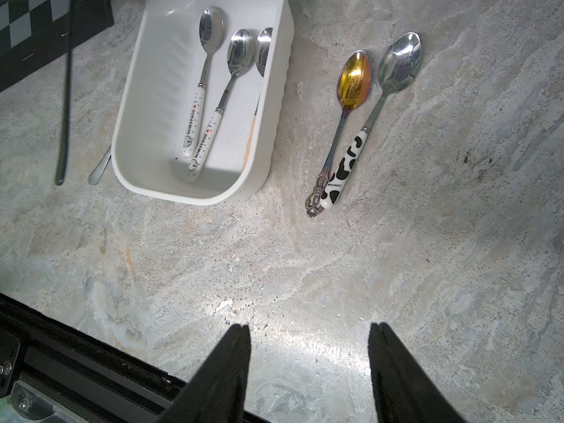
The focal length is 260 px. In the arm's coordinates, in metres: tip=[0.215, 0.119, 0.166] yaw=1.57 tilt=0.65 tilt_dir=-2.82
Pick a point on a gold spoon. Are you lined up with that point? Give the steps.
Gold spoon: pixel (355, 79)
Spot straight below the gripper: (339, 272)
Gap right in the image ≈ 0.019 m
Gap up in the image ≈ 0.175 m
Image right, in the arm's axes = (cos(yaw), sin(yaw)) = (cos(1.57), sin(1.57)) = (0.001, 1.000)
Image up, in the arm's axes = (-sin(yaw), cos(yaw)) = (-1.000, 0.001)
Move = gap right * image right + gap up * image up = 0.019 * (0.001, 1.000) + 0.175 * (-1.000, 0.001) = (-0.175, 0.019) m
New position = tip + move = (0.215, 0.119) + (-0.175, 0.019) = (0.040, 0.138) m
Distance to move = sqrt((-0.175)^2 + 0.019^2) = 0.176 m
Lined up (within 0.02 m)? 0.176 >= 0.02, so no
